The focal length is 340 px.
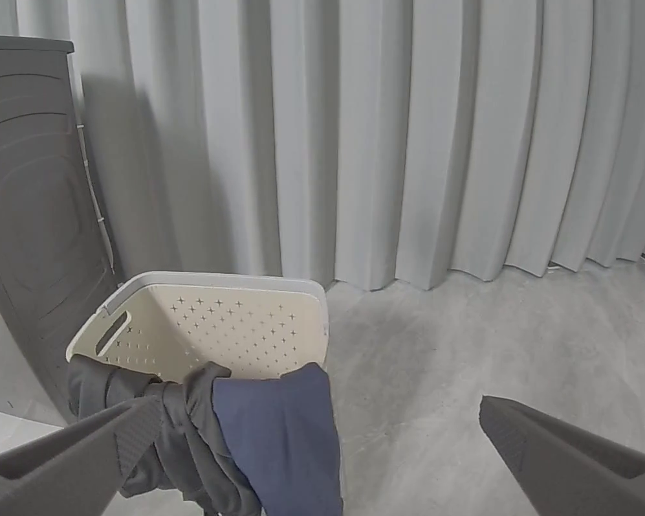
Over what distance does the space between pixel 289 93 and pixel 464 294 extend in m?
0.863

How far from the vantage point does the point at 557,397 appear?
2.339 feet

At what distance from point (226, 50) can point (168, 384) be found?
784 millimetres

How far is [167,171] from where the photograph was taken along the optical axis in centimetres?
87.4

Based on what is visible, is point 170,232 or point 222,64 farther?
point 170,232

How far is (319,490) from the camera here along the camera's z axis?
38.2 cm

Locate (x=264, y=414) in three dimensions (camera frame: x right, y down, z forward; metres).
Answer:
(-0.064, 0.175, 0.358)

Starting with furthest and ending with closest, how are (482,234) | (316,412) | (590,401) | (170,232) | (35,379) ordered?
(482,234)
(170,232)
(590,401)
(35,379)
(316,412)

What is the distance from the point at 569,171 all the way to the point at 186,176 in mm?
1222

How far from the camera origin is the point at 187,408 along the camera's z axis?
1.207 ft

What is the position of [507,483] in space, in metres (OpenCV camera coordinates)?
(0.362, 0.449, 0.550)

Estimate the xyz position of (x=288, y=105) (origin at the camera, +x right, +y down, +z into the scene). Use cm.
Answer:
(-9.2, -41.3, 85.7)

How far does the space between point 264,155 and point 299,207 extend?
0.601 feet

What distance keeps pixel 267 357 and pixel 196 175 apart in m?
0.585

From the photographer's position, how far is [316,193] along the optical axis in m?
0.956

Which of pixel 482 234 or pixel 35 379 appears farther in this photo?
pixel 482 234

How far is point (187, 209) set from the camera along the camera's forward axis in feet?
3.158

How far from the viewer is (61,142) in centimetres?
60.5

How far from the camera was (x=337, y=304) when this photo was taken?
1103 millimetres

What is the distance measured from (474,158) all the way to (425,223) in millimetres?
266

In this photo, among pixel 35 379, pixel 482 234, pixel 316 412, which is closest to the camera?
pixel 316 412

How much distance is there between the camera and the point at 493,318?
100.5 centimetres

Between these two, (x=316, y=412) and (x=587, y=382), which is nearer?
(x=316, y=412)
